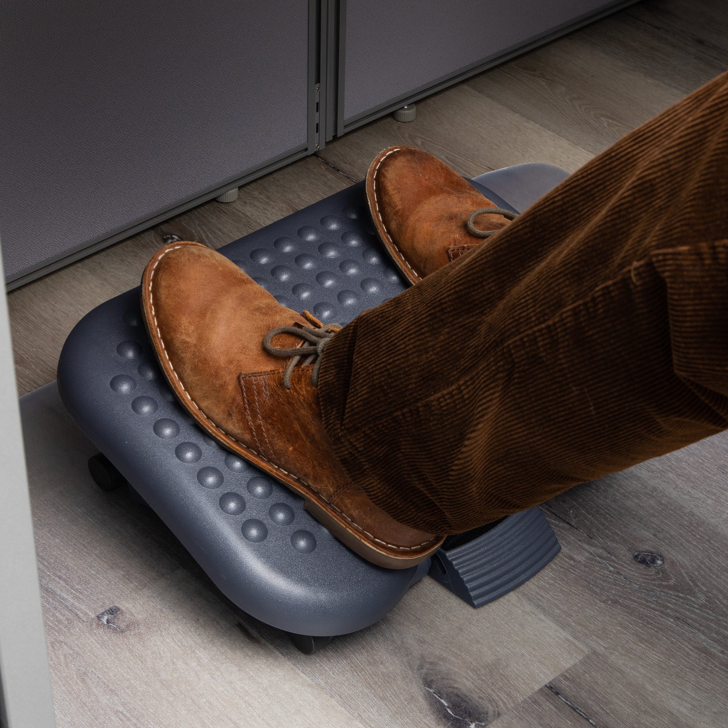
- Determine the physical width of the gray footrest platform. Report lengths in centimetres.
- Somewhere near 39.5 cm.
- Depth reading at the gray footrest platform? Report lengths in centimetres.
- Close to 103.3 cm.
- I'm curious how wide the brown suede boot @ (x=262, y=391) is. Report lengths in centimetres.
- Somewhere near 12.1 cm.
